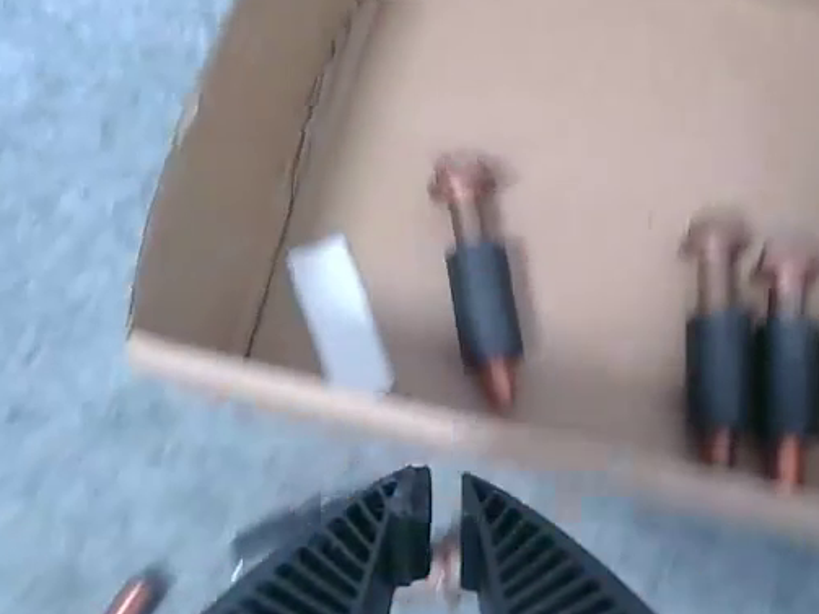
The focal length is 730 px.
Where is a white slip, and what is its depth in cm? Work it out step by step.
Position in the image: (339, 313)
Edges: (309, 332), (371, 310)
Apparent size = sqrt((371 - 309)^2 + (332 - 310)^2) = 66 px
True size ≈ 1.9 cm
Distance = focal length * true size / apparent size = 730 * 1.9 / 66 = 21.0 cm
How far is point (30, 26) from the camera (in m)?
0.243
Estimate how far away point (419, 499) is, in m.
0.120
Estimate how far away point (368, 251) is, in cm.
22.5
